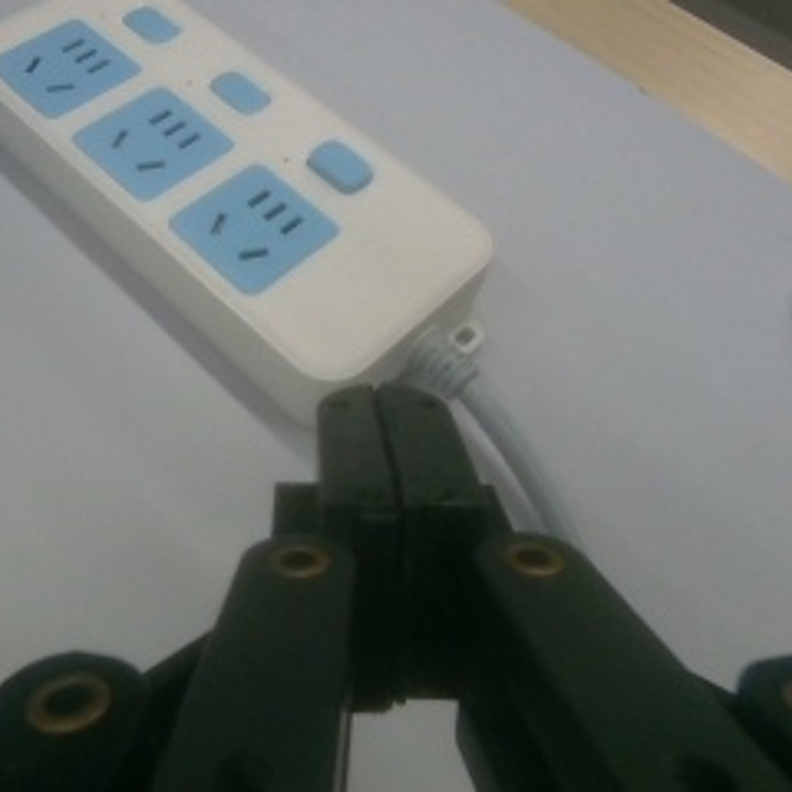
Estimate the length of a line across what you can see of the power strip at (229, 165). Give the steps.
Actual size ≈ 7.5 cm
Endpoints: (137, 272), (297, 87)
Size in pixels = √((297 − 137)² + (272 − 87)²) = 245 px
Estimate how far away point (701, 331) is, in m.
0.223
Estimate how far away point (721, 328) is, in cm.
22.4
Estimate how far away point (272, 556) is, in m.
0.075
